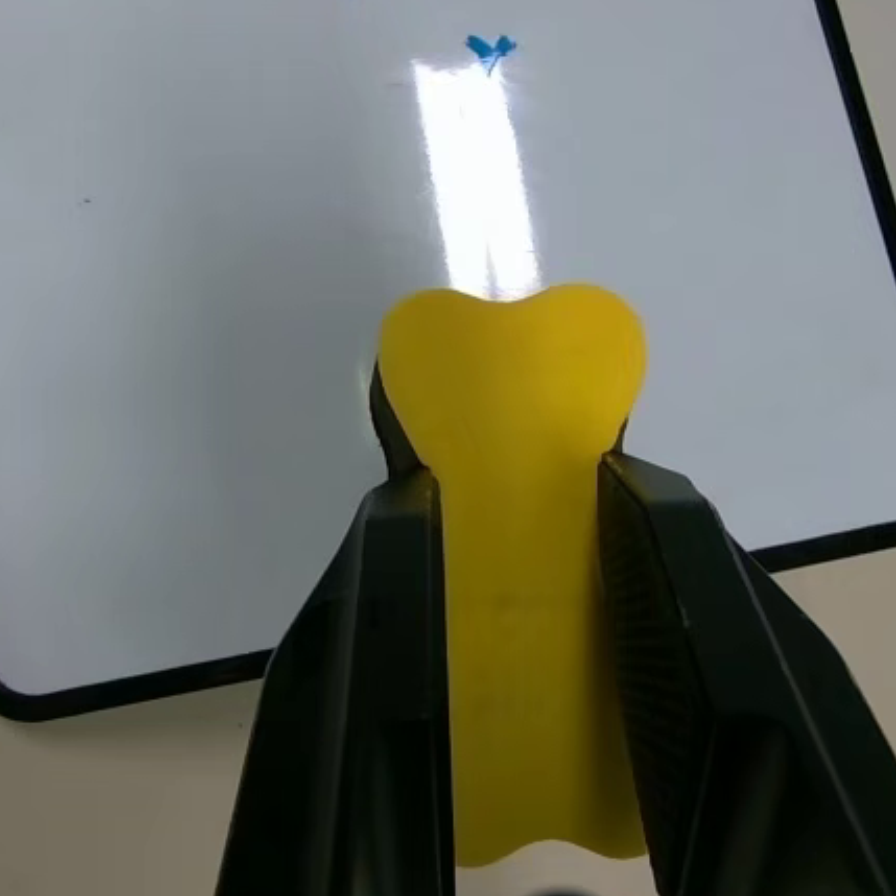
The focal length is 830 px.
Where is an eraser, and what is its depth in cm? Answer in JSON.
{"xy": [516, 546], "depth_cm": 9.6}
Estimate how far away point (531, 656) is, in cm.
9.2
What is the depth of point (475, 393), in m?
0.10
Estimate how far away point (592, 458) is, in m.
0.10
